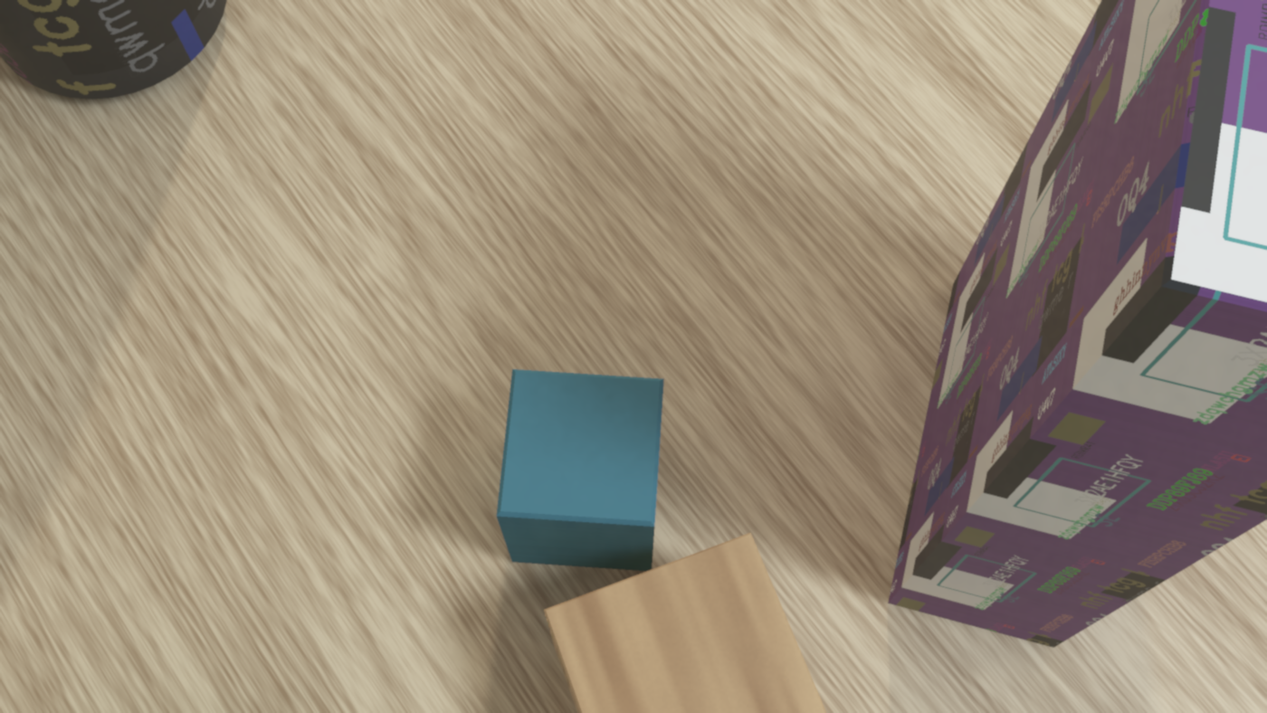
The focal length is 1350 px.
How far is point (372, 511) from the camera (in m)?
0.33
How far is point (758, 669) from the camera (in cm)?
27.3
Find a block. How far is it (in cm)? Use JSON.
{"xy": [581, 470], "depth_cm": 29.1}
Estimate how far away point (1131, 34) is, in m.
0.21
